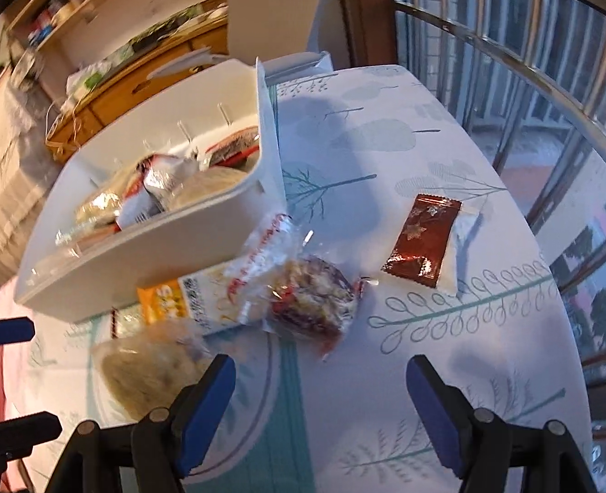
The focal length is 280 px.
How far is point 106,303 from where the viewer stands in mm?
207

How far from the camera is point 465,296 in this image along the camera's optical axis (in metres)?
0.16

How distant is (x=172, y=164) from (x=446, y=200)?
0.23 metres

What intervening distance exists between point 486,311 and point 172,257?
21.1cm

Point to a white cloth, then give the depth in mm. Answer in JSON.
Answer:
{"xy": [365, 384], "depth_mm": 149}

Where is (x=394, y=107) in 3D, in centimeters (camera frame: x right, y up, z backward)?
(10.3, 16.6, -28.7)

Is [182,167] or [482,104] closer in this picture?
[182,167]

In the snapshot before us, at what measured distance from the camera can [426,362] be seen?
93 mm

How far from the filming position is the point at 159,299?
0.18 m

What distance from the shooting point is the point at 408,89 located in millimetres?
306

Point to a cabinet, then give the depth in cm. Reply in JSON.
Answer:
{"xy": [116, 100], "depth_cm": 81.9}

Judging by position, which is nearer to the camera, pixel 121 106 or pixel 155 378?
pixel 155 378

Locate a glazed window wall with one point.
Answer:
[593, 152]

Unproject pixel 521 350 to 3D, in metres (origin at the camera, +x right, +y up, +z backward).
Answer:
(0.143, -0.063, -0.132)

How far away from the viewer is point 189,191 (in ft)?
0.61

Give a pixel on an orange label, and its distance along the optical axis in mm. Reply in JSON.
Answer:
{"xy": [163, 302], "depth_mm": 178}

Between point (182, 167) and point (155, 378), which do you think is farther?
point (182, 167)

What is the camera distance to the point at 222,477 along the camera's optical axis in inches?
5.25

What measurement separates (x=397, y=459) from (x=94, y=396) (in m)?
0.27

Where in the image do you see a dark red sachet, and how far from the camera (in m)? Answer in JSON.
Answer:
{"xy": [424, 238], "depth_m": 0.175}

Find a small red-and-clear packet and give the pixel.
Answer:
(316,298)

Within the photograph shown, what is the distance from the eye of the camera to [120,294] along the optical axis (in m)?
0.20

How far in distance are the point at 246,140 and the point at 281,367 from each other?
223mm
